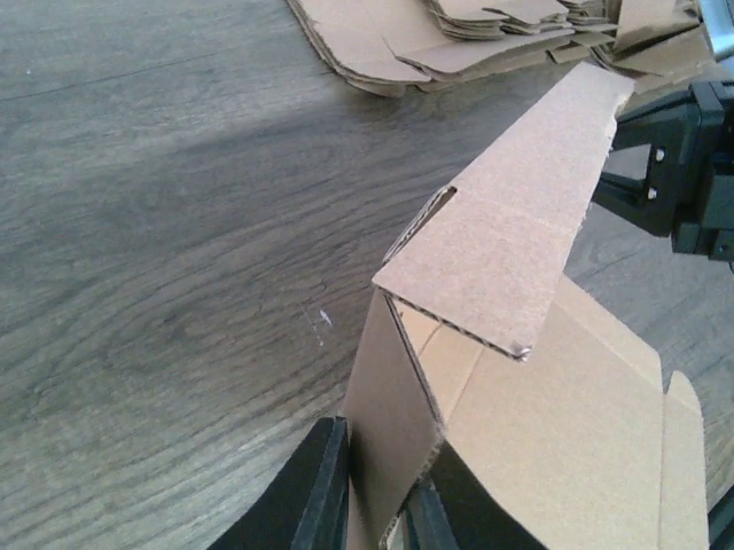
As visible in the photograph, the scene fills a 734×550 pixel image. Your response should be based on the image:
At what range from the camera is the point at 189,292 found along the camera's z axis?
0.906 ft

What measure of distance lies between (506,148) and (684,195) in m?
0.143

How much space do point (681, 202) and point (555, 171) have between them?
141mm

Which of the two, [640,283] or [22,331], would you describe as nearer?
[22,331]

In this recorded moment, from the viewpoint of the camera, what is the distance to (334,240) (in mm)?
318

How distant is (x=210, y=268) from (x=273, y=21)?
0.221 metres

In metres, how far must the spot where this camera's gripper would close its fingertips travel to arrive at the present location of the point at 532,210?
0.072

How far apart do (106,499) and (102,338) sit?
0.278 feet

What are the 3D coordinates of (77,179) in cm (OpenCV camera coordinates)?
(-18.4, -6.2, 27.8)

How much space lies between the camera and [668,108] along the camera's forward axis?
234 millimetres

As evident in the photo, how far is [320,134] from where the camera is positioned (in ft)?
1.125

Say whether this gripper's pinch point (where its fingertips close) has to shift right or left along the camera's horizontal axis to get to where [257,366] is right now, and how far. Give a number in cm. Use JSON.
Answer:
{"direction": "left", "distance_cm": 7.0}

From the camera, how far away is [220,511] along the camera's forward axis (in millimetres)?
244

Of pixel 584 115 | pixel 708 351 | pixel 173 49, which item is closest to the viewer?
pixel 584 115

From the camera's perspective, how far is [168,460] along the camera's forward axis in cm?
24.4

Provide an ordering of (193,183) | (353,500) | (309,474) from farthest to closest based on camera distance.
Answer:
(193,183) → (353,500) → (309,474)

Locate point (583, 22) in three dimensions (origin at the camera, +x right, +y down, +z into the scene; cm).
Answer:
(20.9, -25.4, 44.0)

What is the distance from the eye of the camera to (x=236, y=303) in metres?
0.283

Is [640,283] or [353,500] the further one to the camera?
[640,283]

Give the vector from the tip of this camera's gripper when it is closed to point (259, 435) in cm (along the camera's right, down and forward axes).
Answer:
(-6.6, 5.7, 16.7)

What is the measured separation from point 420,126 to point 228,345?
23.5 centimetres

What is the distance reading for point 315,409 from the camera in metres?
0.277

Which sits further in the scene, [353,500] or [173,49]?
[173,49]

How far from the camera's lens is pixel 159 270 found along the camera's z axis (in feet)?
0.902

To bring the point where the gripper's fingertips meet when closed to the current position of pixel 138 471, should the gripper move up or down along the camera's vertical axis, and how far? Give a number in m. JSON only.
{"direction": "down", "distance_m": 0.068}

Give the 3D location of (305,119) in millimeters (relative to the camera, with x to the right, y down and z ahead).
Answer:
(-51, -122, 343)

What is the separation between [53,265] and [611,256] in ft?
1.382
